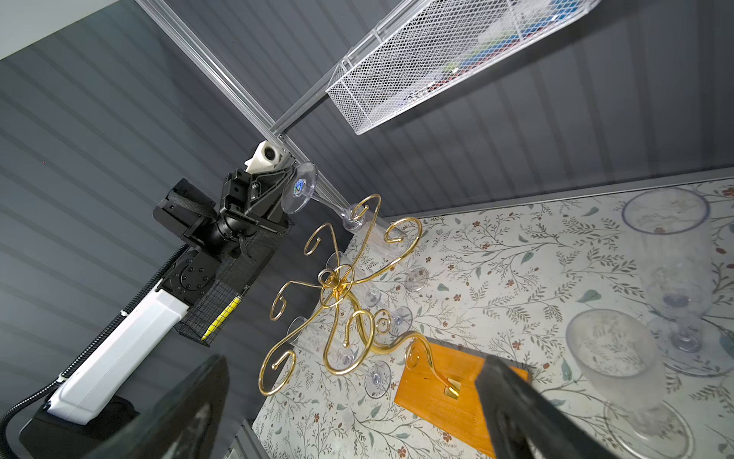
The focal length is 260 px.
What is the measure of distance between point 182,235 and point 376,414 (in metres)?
0.481

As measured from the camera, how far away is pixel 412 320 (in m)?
0.603

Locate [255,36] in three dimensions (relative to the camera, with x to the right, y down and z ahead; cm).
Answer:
(-24.9, -44.6, 65.2)

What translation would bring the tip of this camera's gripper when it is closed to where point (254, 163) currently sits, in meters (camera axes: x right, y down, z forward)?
(-0.160, -0.142, 0.324)

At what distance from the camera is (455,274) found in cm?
60.4

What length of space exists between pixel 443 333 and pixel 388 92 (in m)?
0.454

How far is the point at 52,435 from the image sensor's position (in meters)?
0.312

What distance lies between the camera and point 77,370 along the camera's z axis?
13.52 inches

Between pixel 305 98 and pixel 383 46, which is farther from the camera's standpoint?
pixel 305 98

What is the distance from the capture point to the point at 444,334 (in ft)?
1.740

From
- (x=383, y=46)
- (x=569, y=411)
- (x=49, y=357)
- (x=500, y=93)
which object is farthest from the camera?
(x=49, y=357)

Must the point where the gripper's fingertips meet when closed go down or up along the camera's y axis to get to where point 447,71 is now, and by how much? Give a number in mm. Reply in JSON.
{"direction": "up", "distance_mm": 265}

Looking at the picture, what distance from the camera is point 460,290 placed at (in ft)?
1.869

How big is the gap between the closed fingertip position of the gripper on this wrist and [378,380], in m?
0.547

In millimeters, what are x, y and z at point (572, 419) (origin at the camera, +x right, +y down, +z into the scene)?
(292, 244, 341)

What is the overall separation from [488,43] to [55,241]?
92.1 centimetres

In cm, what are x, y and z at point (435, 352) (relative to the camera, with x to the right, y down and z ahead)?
(15.9, 23.3, 49.7)

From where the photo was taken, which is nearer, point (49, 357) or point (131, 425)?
point (131, 425)

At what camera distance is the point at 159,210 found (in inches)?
14.75

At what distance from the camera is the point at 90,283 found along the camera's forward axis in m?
0.601

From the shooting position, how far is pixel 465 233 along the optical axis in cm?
65.8

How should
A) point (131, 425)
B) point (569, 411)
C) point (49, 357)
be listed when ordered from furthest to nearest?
point (49, 357), point (569, 411), point (131, 425)

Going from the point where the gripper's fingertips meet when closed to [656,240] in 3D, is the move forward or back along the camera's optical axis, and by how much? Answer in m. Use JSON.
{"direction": "forward", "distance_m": 0.112}

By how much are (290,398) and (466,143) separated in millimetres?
773

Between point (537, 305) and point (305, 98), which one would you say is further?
point (305, 98)

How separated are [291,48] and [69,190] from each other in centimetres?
60.3

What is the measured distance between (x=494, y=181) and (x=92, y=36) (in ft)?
3.460
